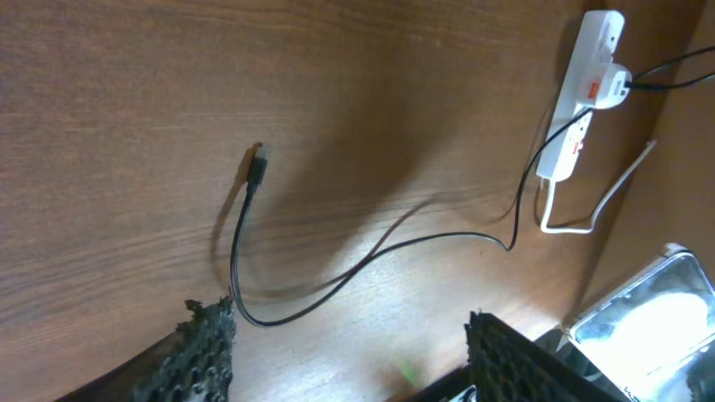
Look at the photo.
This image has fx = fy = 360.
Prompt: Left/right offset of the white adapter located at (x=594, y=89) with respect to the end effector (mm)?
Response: 270 mm to the right

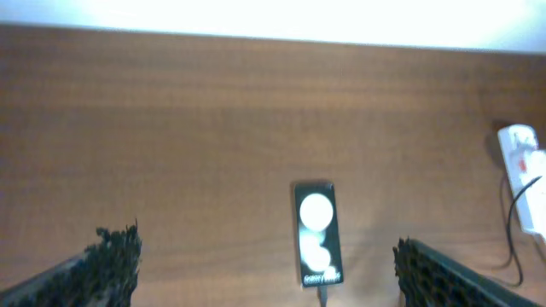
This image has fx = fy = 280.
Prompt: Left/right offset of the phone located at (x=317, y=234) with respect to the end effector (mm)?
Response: 73 mm to the right

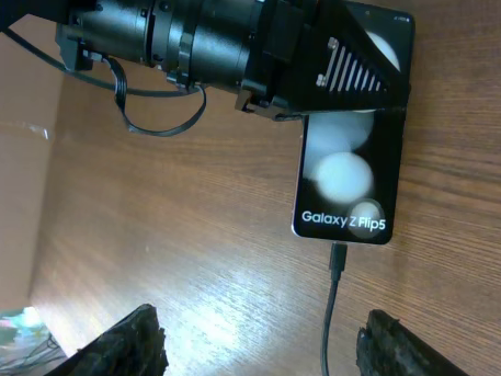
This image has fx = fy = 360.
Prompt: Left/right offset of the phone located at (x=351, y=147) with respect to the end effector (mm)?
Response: 56 mm to the right

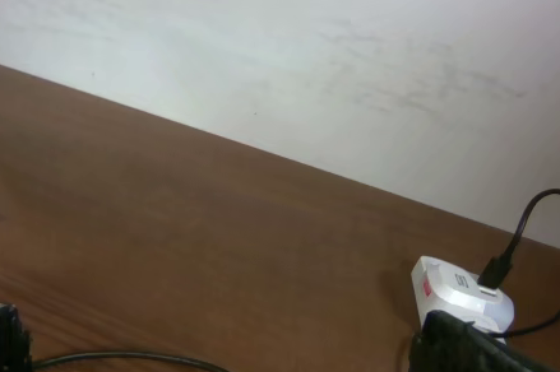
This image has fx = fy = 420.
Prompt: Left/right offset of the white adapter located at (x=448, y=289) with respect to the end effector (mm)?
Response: 181 mm to the right

